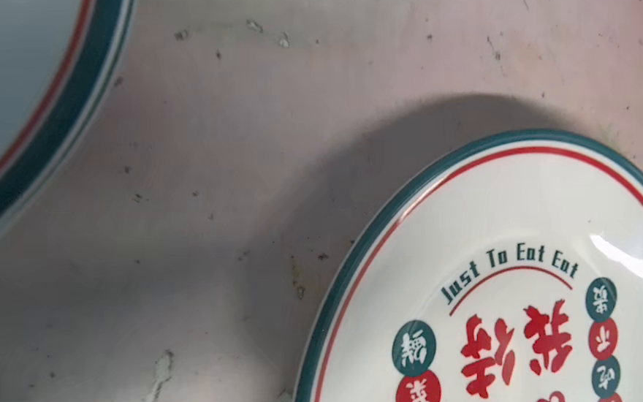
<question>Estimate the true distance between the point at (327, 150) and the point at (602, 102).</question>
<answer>I'd say 0.135 meters.</answer>
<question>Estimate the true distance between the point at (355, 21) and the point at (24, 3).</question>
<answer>I'd say 0.094 meters.</answer>
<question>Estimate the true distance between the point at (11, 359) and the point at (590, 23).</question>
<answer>I'd say 0.240 meters.</answer>
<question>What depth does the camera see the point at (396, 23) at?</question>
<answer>It's roughly 0.182 meters from the lens.</answer>
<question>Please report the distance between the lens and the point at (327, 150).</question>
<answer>0.171 meters.</answer>
